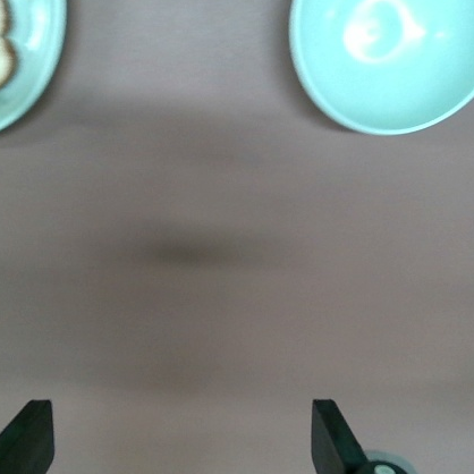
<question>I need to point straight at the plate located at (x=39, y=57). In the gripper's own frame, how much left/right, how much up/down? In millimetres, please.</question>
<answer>In the gripper's frame, pointing the fingers straight at the plate located at (x=39, y=57) calls for a shift of 110 mm to the left and 179 mm up.</answer>
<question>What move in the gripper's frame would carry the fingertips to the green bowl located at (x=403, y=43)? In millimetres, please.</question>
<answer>Shift 145 mm to the right, 189 mm up and 159 mm forward.</answer>
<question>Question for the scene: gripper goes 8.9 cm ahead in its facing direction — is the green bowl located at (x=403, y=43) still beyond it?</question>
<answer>yes</answer>
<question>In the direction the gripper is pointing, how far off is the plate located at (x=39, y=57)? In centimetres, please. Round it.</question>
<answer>It's 16 cm.</answer>
